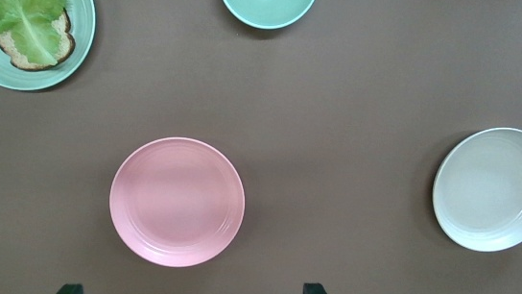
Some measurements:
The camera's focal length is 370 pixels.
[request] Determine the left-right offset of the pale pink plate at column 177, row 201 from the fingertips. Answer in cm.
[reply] 5.3 cm left.
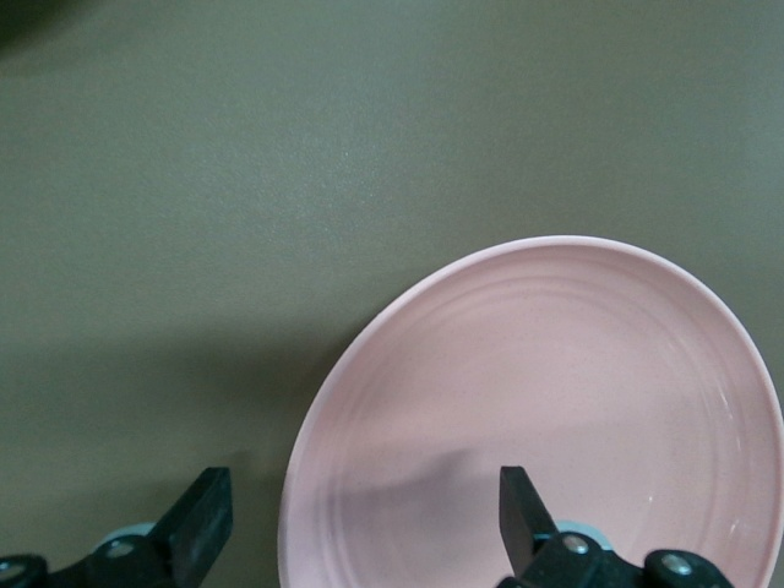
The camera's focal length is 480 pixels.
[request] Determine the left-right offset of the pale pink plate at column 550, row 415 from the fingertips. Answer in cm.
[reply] 7.3 cm right.
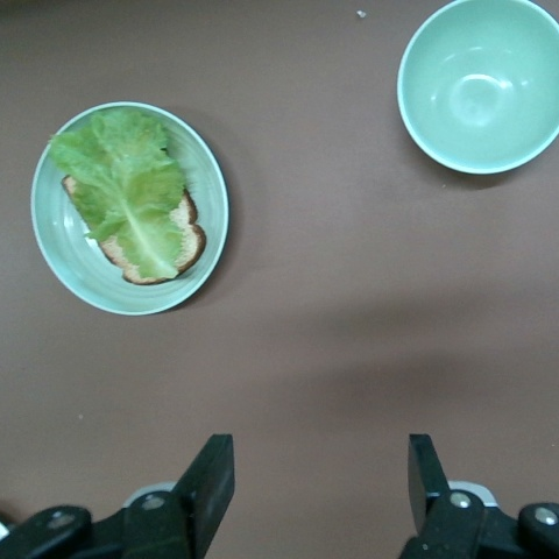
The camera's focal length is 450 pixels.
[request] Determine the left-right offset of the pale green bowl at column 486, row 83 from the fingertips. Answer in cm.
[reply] 12.8 cm right.
